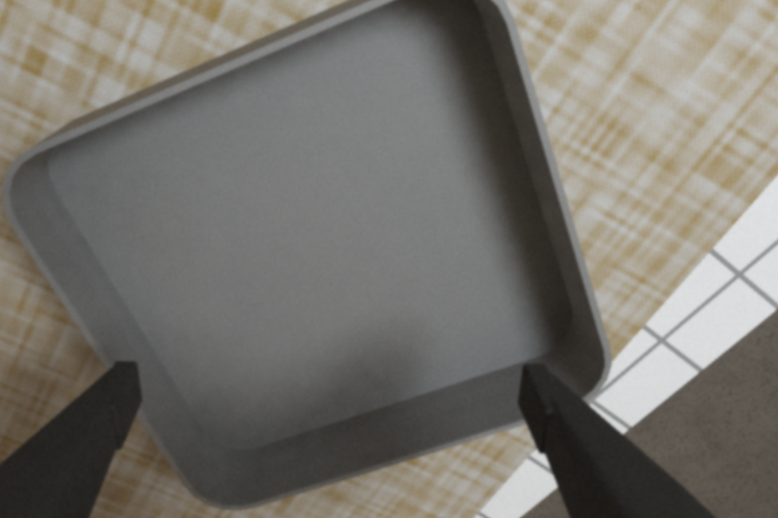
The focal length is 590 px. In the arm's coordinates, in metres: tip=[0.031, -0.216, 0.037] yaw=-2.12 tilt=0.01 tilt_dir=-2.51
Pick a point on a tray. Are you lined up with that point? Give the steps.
Tray: pixel (322, 243)
Where the gripper would land: (326, 272)
Error right in the picture ~ -0.001 m
Error up in the picture ~ 0.012 m
Picture right, in the arm's axes = (cos(yaw), sin(yaw)) = (cos(-2.12), sin(-2.12)) = (-0.522, -0.853)
Picture up, in the arm's axes = (-sin(yaw), cos(yaw)) = (0.853, -0.522)
Move = error right * picture right + error up * picture up = -0.001 * (-0.522, -0.853) + 0.012 * (0.853, -0.522) = (0.011, -0.005) m
Goal = tip + move = (0.031, -0.216) + (0.011, -0.005) = (0.042, -0.221) m
Length of the move = sqrt(0.011**2 + (-0.005)**2) = 0.012 m
Lined up (within 0.02 m)? 0.012 < 0.02, so yes
